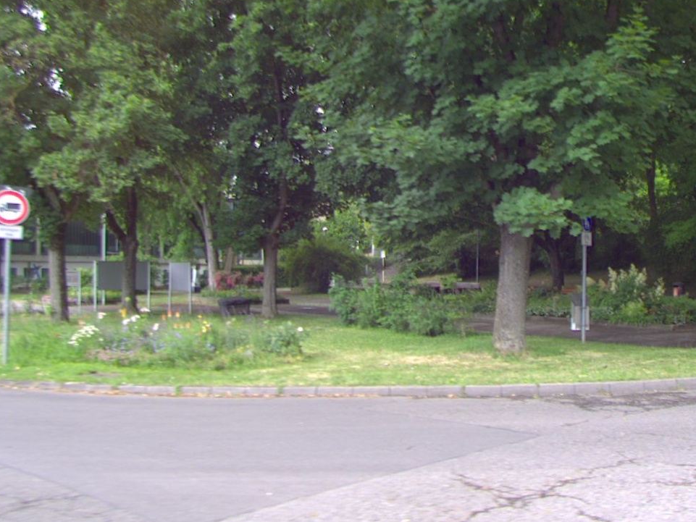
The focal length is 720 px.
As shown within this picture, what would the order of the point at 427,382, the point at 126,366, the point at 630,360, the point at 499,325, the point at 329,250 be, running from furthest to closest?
the point at 329,250
the point at 499,325
the point at 126,366
the point at 630,360
the point at 427,382

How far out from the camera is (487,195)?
12569mm

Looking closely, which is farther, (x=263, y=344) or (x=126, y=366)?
(x=263, y=344)

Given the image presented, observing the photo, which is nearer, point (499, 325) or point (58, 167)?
point (499, 325)

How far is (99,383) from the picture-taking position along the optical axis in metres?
10.9

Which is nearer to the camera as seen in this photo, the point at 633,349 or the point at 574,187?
the point at 574,187

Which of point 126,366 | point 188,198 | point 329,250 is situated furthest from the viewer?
point 329,250

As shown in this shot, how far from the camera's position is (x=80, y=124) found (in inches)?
736

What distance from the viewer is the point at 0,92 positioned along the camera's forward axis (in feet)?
73.7

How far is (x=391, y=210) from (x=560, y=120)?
311 centimetres

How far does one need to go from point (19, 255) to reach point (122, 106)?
48597 mm

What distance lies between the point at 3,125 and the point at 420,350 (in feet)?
44.8

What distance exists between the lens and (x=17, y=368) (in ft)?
41.4

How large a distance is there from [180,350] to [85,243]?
56189 millimetres

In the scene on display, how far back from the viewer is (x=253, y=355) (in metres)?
12.7

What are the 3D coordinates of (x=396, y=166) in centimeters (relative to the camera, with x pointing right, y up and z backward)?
(78, 145, -1139)

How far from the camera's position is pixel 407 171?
12.5 meters

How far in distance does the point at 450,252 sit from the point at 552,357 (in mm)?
39604

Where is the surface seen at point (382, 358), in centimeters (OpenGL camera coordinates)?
(65, -172, -1310)

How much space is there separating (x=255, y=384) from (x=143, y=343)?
4.03 meters

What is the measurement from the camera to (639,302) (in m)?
21.7

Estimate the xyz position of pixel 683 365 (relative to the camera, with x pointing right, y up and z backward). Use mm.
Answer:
(5224, -1560, -10808)

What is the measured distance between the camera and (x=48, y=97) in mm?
21260
